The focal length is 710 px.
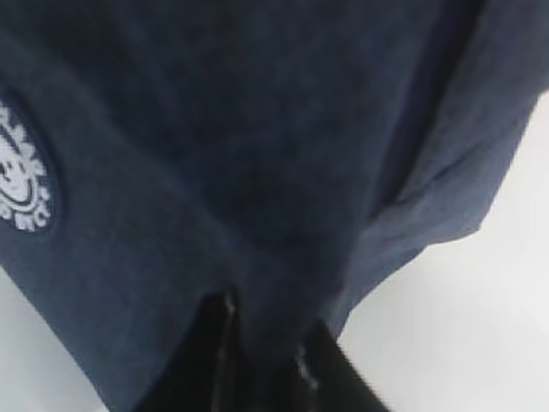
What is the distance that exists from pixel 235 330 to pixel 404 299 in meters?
0.149

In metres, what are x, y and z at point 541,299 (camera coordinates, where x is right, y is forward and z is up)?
(0.090, 0.250, -0.031)

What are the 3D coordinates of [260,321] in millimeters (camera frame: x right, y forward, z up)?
(-2, 106, -17)

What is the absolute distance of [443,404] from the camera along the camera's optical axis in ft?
0.774

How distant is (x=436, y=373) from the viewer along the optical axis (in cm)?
23.8

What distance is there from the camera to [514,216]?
0.257m

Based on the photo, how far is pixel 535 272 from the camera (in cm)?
25.3

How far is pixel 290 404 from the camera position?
0.290 ft

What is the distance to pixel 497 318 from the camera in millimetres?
246

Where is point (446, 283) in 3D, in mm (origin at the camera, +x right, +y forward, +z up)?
(58, 247, -26)

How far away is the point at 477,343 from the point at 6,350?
152 millimetres

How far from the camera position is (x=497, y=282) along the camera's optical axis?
9.84 inches

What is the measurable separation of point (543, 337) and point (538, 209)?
0.044 metres

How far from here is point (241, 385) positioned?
0.294ft

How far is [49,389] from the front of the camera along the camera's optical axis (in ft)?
0.728
